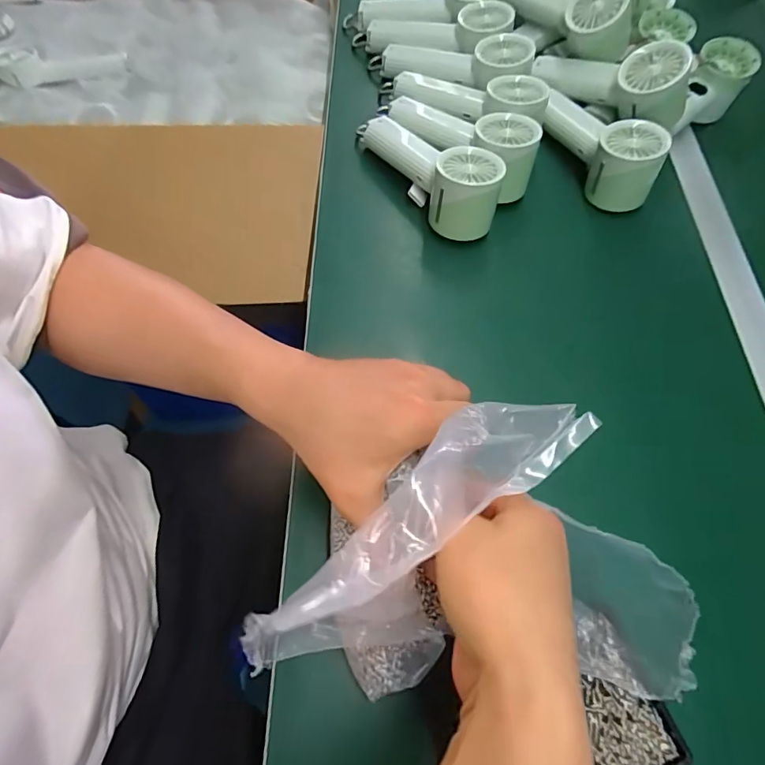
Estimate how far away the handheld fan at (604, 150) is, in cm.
48.3
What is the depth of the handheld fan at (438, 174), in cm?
45.3
